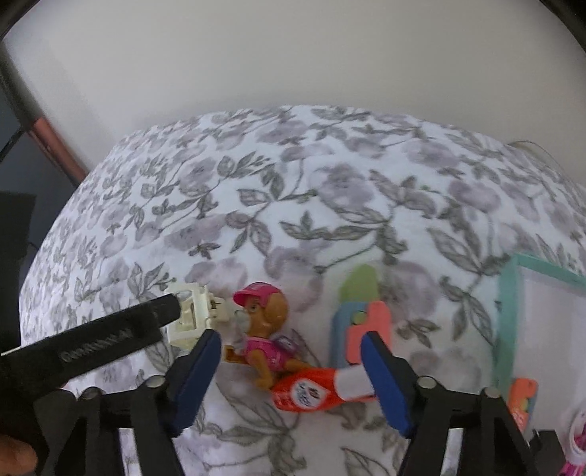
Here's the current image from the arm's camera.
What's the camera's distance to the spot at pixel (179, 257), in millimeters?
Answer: ~243 mm
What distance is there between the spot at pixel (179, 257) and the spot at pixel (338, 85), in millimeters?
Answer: ~359 mm
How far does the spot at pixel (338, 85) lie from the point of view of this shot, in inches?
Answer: ~13.8 in
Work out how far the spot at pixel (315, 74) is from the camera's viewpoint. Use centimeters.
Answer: ~34.8 cm
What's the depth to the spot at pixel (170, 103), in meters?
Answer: ~0.491 m
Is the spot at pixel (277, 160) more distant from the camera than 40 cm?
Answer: No
